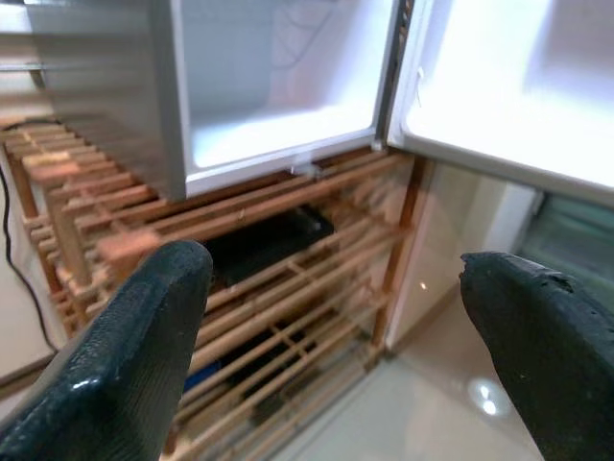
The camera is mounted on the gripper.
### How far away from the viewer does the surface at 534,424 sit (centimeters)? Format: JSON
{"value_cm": 7.7}

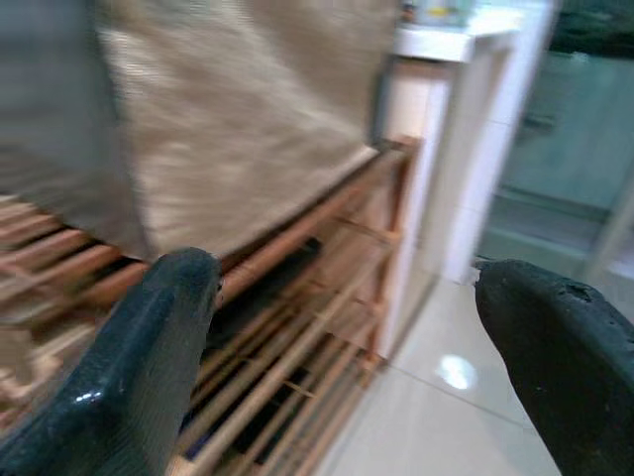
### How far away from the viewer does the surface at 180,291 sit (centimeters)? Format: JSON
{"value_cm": 7.7}

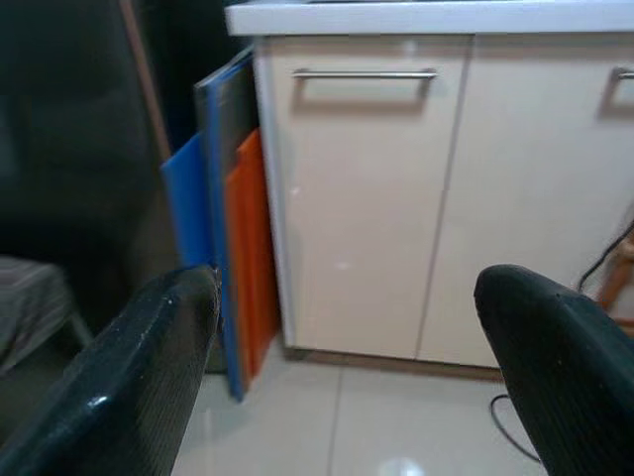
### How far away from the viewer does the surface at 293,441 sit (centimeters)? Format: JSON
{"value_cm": 84.9}

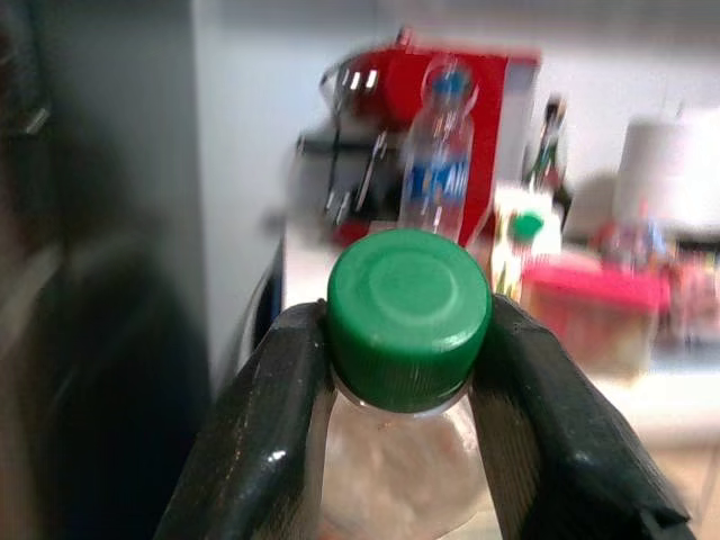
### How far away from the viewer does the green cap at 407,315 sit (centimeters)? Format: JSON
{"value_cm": 7.6}

